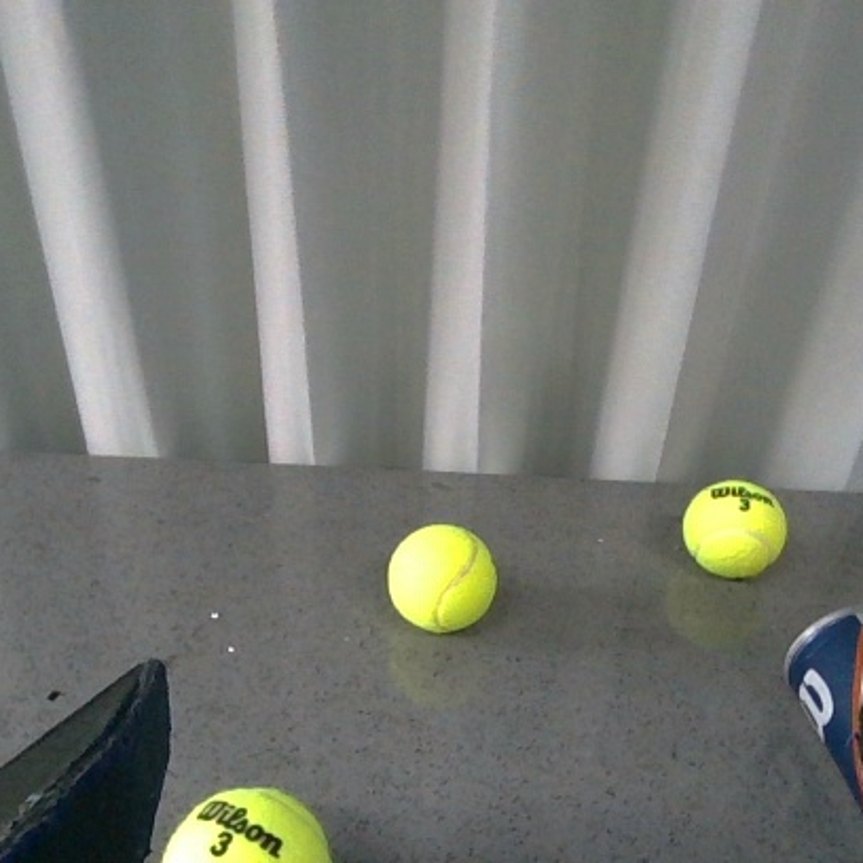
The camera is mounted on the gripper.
1. Operator question: is the can to the gripper's left in this view? Yes or no?
No
2. What depth would a depth sensor at the camera report for the can?
39.4 cm
